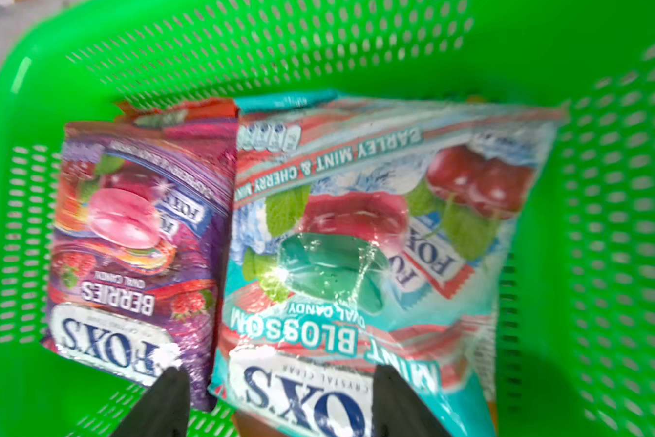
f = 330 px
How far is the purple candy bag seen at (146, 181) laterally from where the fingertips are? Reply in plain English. About 80mm left, I think.
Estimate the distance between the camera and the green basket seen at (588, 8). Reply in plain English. I'd estimate 123mm.
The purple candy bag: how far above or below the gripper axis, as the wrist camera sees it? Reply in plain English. About 10mm up.
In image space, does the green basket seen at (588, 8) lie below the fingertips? No.
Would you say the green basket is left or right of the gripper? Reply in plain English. For the green basket, it's right.
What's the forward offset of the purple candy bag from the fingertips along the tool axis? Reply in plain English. 111mm from the fingertips.
